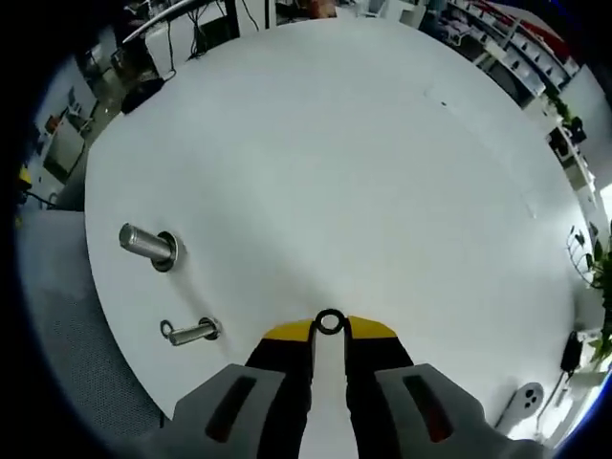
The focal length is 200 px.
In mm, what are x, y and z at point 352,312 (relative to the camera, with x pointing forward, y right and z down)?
(160, 28, 69)

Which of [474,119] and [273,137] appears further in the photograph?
[474,119]

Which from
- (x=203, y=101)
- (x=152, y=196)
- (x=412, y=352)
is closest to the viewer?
(x=412, y=352)

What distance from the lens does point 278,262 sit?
16.8 cm

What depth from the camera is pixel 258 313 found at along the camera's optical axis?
0.155m

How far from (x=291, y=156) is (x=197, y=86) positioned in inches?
10.07

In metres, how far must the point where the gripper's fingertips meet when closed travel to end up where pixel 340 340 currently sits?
0.046

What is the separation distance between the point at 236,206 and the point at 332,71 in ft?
0.875

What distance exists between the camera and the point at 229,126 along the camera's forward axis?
208 millimetres

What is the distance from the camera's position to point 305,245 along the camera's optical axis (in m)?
0.173

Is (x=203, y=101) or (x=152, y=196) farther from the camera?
(x=203, y=101)

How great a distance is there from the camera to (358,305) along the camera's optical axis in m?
0.162

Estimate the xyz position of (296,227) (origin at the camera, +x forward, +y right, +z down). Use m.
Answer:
(0.177, -0.020, -0.003)

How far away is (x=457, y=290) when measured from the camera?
16.9cm

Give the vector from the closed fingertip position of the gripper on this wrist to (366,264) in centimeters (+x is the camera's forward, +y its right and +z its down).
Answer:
(4.5, 3.0, -2.5)

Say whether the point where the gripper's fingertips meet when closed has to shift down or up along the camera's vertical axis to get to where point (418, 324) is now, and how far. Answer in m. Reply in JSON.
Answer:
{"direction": "down", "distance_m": 0.033}

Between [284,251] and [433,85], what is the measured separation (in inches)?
16.16

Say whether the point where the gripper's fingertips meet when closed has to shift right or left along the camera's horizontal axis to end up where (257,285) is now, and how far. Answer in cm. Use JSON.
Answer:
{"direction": "left", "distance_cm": 6.3}

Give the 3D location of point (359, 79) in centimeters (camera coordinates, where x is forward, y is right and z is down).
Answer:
(25.1, 6.3, -23.7)

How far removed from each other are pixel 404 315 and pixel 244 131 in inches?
10.17

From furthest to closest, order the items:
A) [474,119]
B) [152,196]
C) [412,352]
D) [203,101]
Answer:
1. [474,119]
2. [203,101]
3. [152,196]
4. [412,352]

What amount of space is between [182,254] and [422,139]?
0.308 metres

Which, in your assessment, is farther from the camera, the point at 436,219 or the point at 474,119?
the point at 474,119

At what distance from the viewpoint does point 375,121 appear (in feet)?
0.728

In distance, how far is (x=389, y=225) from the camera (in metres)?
0.184

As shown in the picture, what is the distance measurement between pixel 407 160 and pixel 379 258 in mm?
122

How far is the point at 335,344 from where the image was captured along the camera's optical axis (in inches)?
5.94
